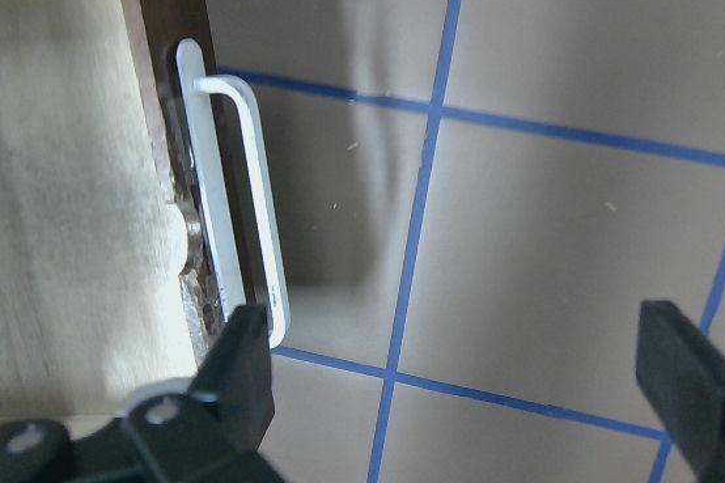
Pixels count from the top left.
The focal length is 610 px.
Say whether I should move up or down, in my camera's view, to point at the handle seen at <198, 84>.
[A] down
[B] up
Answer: [B]
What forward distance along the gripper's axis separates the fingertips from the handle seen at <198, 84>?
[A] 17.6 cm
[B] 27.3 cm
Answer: [A]
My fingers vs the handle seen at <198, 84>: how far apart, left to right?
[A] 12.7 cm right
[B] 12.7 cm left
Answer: [B]
